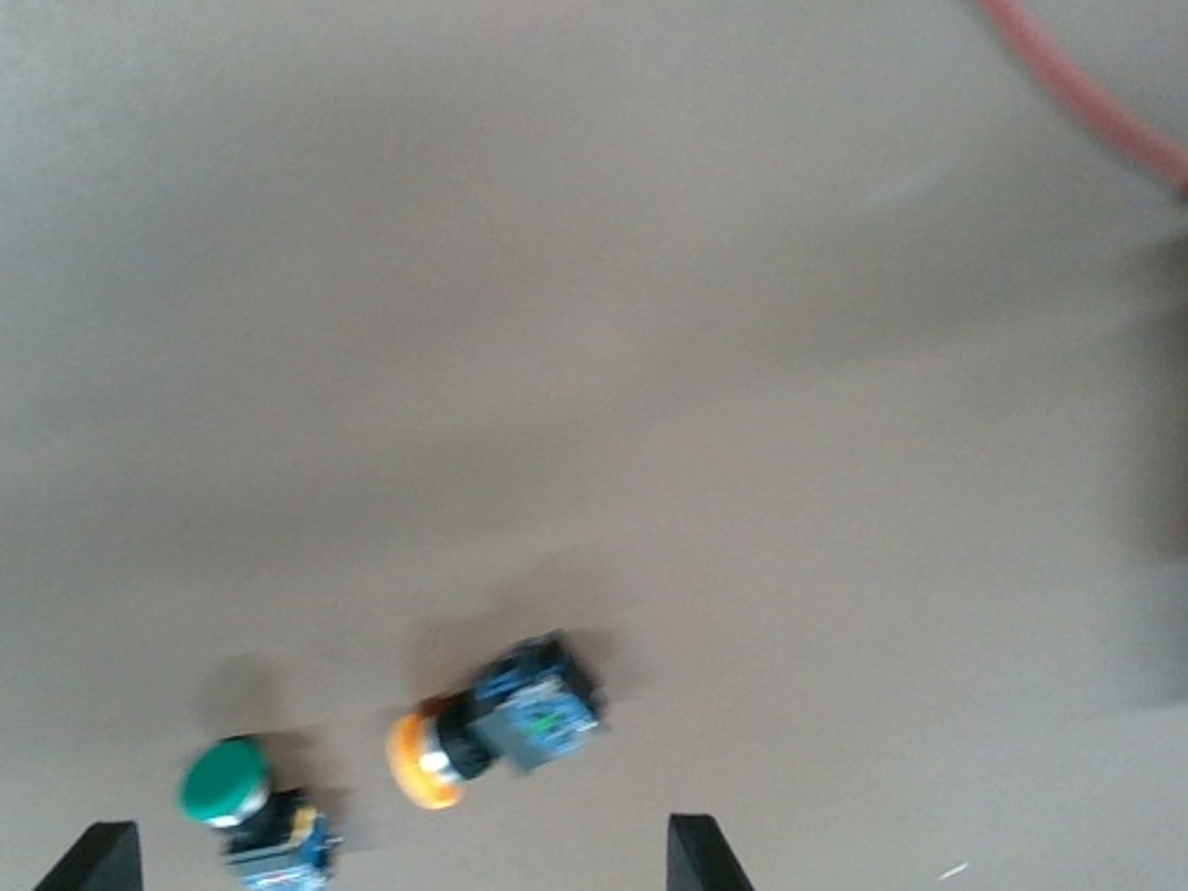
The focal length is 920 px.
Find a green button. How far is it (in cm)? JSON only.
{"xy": [231, 769], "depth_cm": 37.8}
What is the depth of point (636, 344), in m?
0.28
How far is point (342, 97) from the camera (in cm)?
25.1
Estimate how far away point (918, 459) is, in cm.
29.5
